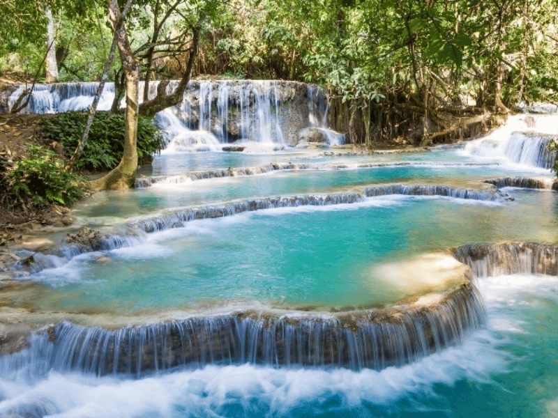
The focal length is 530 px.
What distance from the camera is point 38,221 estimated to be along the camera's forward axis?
7.66 m

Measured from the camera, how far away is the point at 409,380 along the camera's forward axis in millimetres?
4668

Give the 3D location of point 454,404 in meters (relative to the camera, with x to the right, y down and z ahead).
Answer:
(1.46, 1.63, 4.41)

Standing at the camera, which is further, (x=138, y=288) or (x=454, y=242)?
(x=454, y=242)

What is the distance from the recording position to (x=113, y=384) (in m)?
4.54

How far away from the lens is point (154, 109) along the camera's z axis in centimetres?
1213

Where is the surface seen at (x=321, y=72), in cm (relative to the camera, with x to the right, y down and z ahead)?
(170, -543, 2098)

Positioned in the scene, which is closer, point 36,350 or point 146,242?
point 36,350

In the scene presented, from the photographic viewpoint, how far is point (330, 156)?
1670cm

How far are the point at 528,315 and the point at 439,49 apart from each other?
4554mm

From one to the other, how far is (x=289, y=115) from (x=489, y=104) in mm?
7631

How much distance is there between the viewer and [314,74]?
74.9ft

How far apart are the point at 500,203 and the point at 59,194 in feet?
25.2

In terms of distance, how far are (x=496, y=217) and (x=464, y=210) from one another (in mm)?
652

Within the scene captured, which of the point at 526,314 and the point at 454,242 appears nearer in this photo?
the point at 526,314

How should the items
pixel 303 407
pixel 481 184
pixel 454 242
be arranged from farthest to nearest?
pixel 481 184, pixel 454 242, pixel 303 407

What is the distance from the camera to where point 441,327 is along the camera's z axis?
197 inches

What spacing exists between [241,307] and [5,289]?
2511 millimetres

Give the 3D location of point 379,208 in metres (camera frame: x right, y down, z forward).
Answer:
(1.85, -0.01, 9.71)

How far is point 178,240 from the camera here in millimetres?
7602

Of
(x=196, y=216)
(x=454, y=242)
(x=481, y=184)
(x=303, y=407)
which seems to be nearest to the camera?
(x=303, y=407)

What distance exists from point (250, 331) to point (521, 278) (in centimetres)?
387

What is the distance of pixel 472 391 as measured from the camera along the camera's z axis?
14.9 ft
